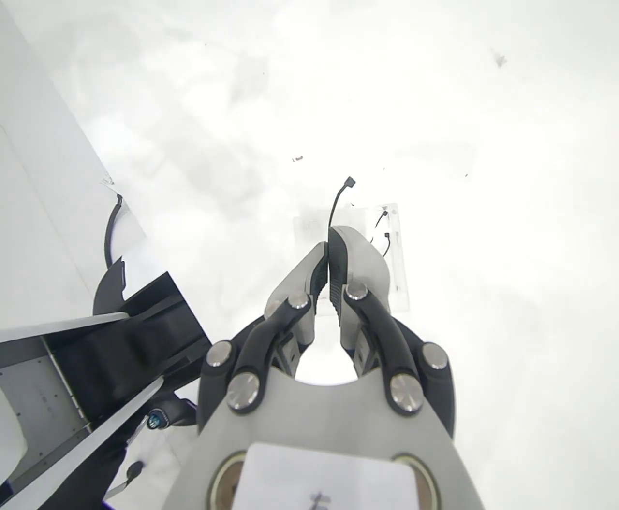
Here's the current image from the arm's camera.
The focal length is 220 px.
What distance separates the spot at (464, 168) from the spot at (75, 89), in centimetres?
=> ~47.3 centimetres
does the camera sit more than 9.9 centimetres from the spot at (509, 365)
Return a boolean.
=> True
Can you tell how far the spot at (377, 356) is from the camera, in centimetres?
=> About 6.8 centimetres.
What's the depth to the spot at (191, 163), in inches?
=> It's 10.0 inches away.
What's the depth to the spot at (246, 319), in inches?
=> About 10.0 inches.
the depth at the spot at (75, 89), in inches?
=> The camera is 10.7 inches from the spot at (75, 89).
